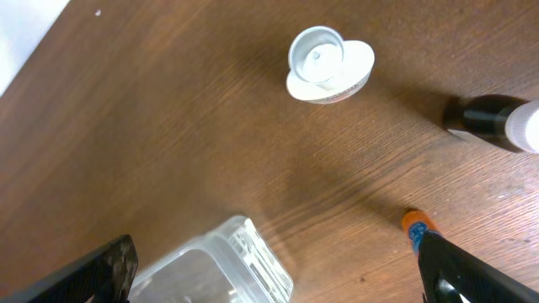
Would it be wrong to say the white cap at (523, 120) is in the right half of the picture?
A: yes
B: no
B
Someone who gets it right says the white cap at (523, 120) is on which side of the gripper in the camera view, left or right?
A: right
B: left
A
